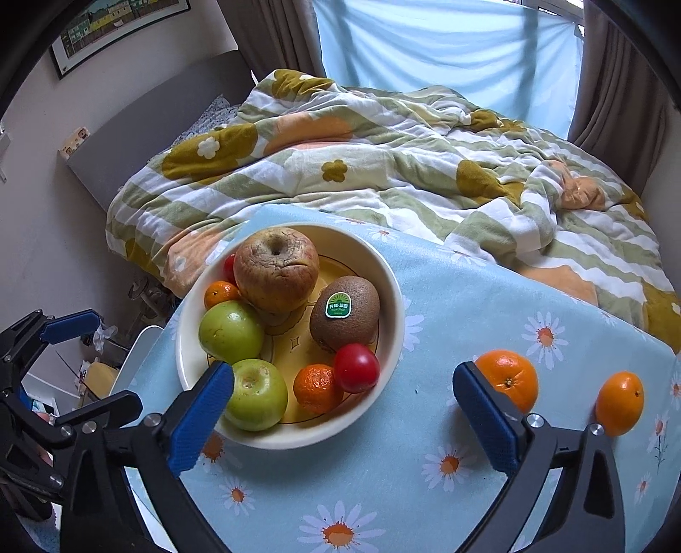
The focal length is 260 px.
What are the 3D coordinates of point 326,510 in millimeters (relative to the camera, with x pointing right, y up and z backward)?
(-11, -166, -146)

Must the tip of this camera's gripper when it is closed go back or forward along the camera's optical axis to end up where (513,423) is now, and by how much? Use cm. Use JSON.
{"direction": "back", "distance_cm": 6.6}

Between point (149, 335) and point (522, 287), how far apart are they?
0.38 meters

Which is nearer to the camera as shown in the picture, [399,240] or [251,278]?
[251,278]

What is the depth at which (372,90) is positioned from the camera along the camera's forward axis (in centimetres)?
94.6

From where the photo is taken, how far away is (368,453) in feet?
0.55

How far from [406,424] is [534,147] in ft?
2.93

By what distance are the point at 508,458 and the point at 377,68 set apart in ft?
5.01

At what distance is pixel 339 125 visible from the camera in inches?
25.95

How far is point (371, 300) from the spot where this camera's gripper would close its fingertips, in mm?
72

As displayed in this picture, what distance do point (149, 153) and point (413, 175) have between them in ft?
3.54

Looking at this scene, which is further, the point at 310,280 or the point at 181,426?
the point at 310,280

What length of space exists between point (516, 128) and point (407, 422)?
98.6 cm

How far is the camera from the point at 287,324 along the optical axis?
0.23 m

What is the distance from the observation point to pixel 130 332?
0.98 metres

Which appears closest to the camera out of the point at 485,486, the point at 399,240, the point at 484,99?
the point at 485,486

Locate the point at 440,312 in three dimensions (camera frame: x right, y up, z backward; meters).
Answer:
(0.086, -0.019, -0.215)

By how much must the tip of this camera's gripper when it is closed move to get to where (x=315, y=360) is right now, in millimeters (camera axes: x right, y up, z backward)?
(-21, -20, -75)

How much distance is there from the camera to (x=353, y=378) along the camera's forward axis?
0.508 feet

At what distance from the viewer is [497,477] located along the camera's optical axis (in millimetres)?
135

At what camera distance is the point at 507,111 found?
2.798 feet

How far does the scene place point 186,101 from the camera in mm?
826

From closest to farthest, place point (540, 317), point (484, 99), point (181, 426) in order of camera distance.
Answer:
point (181, 426) → point (540, 317) → point (484, 99)

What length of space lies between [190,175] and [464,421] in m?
0.89

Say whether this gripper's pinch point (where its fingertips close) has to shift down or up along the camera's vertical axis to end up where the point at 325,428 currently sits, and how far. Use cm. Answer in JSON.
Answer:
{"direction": "down", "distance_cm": 5.2}

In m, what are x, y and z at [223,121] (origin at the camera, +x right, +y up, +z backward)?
(-0.522, 0.752, -0.894)
